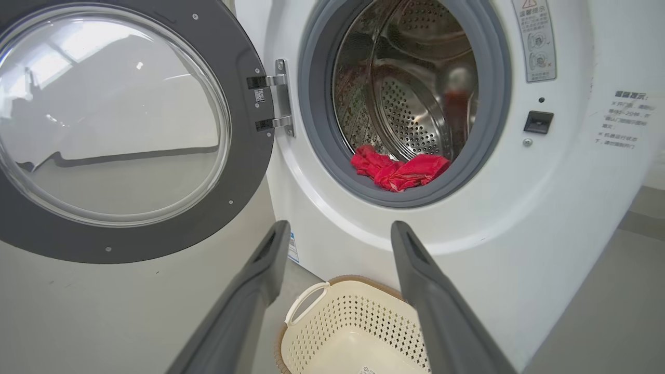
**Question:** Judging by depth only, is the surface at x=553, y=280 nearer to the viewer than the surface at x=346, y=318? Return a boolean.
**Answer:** true

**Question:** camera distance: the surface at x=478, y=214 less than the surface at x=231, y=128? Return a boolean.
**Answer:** true

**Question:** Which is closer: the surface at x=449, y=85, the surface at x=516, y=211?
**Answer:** the surface at x=516, y=211

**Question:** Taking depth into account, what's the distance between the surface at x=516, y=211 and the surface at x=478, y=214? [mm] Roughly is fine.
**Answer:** 46 mm

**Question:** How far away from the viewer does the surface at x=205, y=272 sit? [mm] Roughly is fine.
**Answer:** 744 mm

